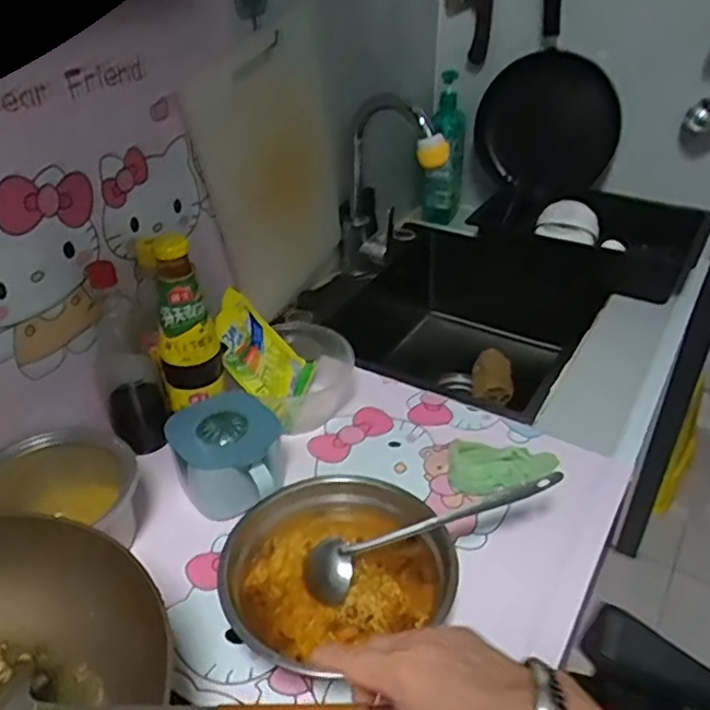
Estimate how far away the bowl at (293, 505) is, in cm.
63.3
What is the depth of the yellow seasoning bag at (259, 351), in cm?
83.3
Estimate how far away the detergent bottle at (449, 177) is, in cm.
126.5
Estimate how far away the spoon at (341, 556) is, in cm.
64.7
